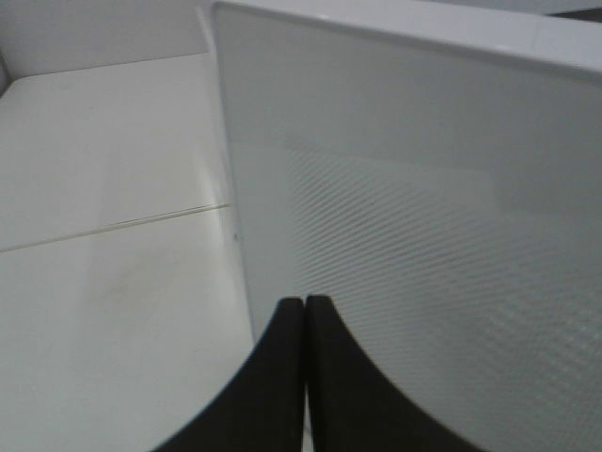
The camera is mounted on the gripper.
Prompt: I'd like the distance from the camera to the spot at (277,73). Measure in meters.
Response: Looks like 0.173 m.

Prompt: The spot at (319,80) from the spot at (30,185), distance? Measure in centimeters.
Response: 54.2 cm or so.

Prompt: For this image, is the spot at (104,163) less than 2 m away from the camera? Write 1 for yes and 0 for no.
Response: 1

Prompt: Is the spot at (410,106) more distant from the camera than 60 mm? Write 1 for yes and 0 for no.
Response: 1

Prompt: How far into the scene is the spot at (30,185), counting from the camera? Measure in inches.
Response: The spot at (30,185) sits about 22.9 in away.

